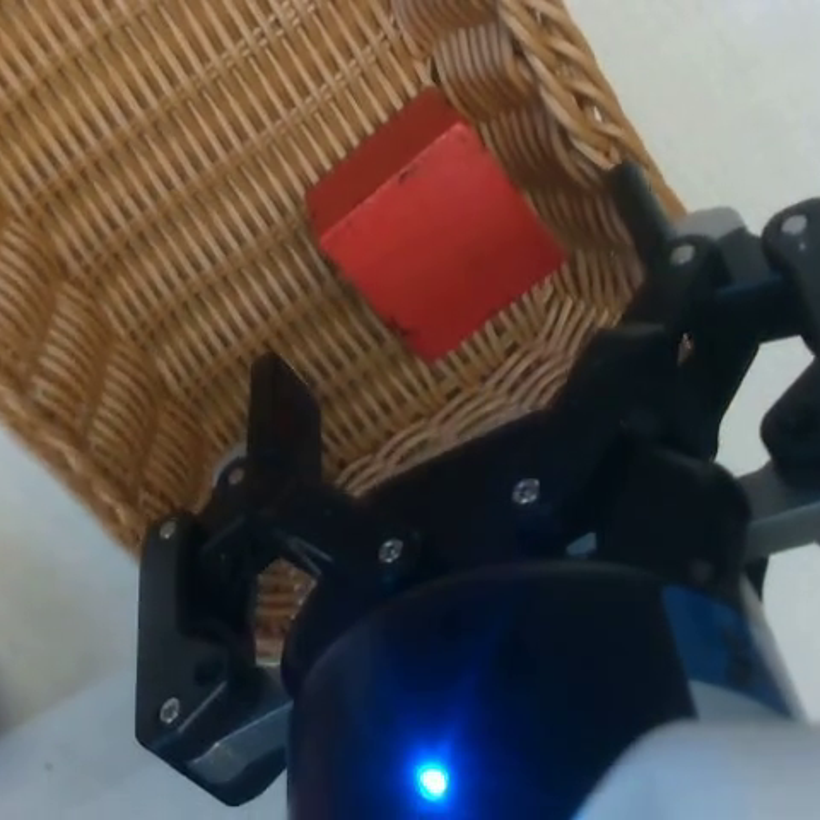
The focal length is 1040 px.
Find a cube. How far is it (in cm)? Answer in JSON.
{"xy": [433, 221], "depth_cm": 27.5}
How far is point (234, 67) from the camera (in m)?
0.308
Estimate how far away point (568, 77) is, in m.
0.272
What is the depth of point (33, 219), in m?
0.324
